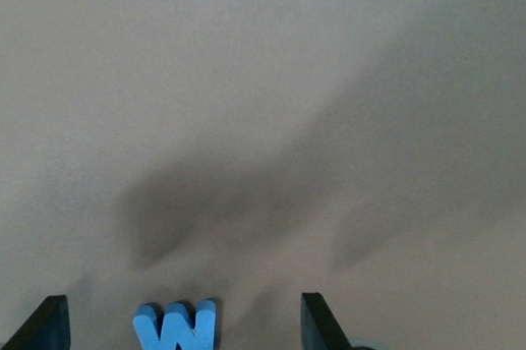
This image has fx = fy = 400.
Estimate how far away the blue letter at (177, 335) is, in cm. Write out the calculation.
True size: about 3.5 cm
Edges: (139, 339), (214, 333)
Size in the image = sqrt((214 - 139)^2 + (339 - 333)^2) = 75 px
Distance from the camera = focal length * true size / size in the image = 400 * 3.5 / 75 = 18.7 cm
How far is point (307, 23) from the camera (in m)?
0.161
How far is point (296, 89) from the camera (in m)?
0.167
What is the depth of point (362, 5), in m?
0.159
